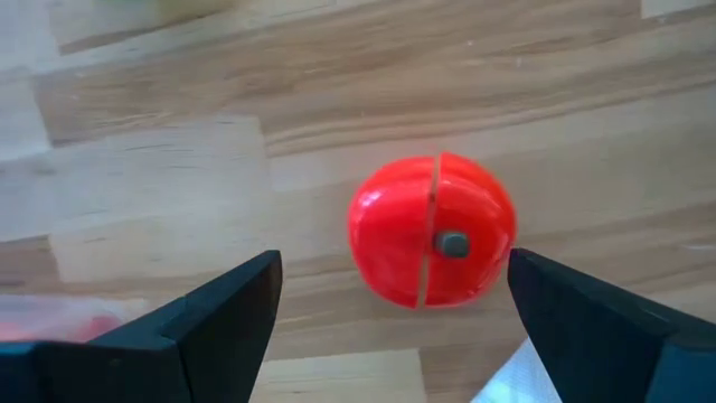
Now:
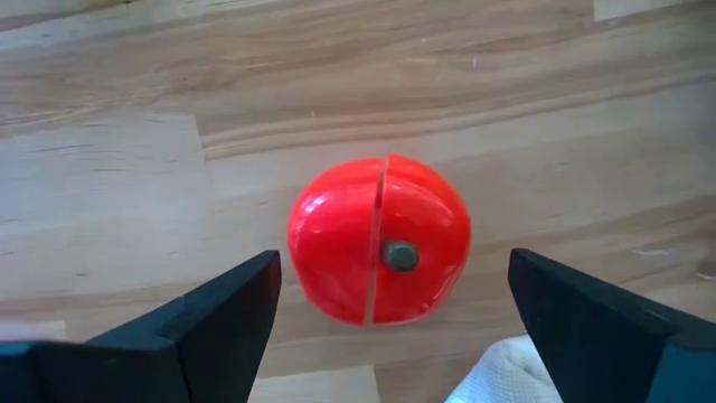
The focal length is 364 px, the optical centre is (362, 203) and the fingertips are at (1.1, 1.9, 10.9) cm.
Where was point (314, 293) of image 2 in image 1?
[371, 278]
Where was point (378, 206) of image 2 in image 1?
[432, 200]
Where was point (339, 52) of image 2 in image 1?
[391, 56]
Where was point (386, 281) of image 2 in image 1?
[438, 267]
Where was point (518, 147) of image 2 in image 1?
[562, 143]
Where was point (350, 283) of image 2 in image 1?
[404, 269]
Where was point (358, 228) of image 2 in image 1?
[411, 219]
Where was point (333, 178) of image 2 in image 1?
[389, 175]
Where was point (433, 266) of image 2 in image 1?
[483, 254]
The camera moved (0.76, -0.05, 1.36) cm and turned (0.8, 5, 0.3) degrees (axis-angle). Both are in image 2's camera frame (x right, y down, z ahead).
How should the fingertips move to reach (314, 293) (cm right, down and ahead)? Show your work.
Same point in image 1: (371, 278)
Lens distortion: small
With the camera's turn undone = (371, 278) rotated by (-0.8, -5, -0.3) degrees = (340, 283)
Disparity in x = 340 − 314 = 26 px
Pixels from centre = 340 − 362 = -22 px
Depth = (focal length × move right − pixels from centre × move ahead) ÷ disparity = (364 × 0.76 − (-22) × 1.36) ÷ 26 = (276.64 − (-29.92)) ÷ 26 = 306.56 ÷ 26 = 11.8 cm
Right of the camera = (x − centre x) × depth ÷ focal length = (314 − 362) × 11.8 ÷ 364 = -1.6 cm
Down from the camera = (y − centre y) × depth ÷ focal length = (293 − 203) × 11.8 ÷ 364 = 2.9 cm
From the fingertips = (right, down, depth) − fingertips = (-1.6, 2.9, 11.8) − (1.1, 1.9, 10.9) = (-2.7, 1.0, 0.9) cm
If I closed now, would that point be between the fingertips? maybe
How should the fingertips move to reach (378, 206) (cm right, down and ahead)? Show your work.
Same point in image 1: (432, 200)
Lens distortion: small
With the camera's turn undone = (432, 200) rotated by (-0.8, -5, -0.3) degrees = (400, 205)
Disparity in x = 400 − 378 = 22 px
Pixels from centre = 400 − 362 = 38 px
Depth = (focal length × move right − pixels from centre × move ahead) ÷ disparity = (364 × 0.76 − 38 × 1.36) ÷ 22 = (276.64 − 51.68) ÷ 22 = 224.96 ÷ 22 = 10.2 cm
Right of the camera = (x − centre x) × depth ÷ focal length = (378 − 362) × 10.2 ÷ 364 = 0.4 cm
Down from the camera = (y − centre y) × depth ÷ focal length = (206 − 203) × 10.2 ÷ 364 = 0.1 cm
From the fingertips = (right, down, depth) − fingertips = (0.4, 0.1, 10.2) − (1.1, 1.9, 10.9) = (-0.7, -1.8, -0.7) cm
If I closed now, would that point be between the fingertips? no
